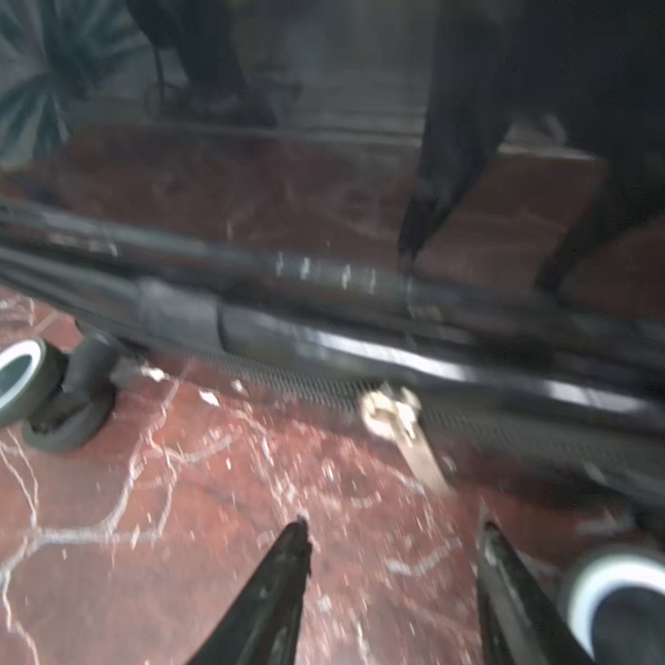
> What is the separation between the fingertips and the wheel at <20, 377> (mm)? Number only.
252
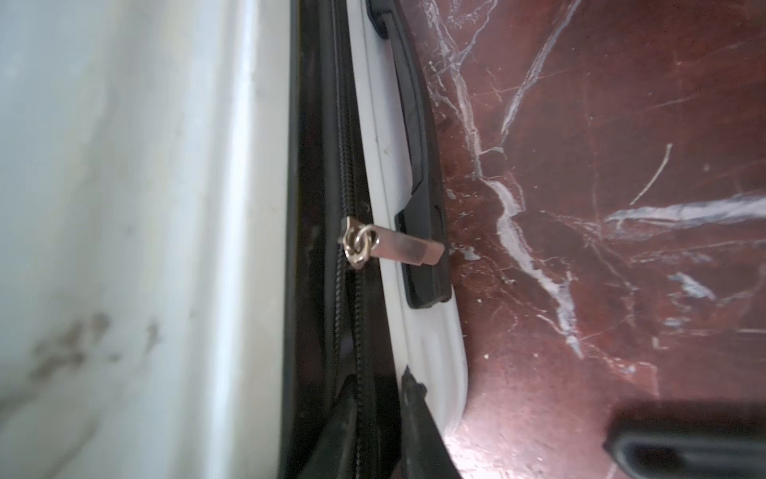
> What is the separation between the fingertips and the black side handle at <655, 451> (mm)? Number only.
133
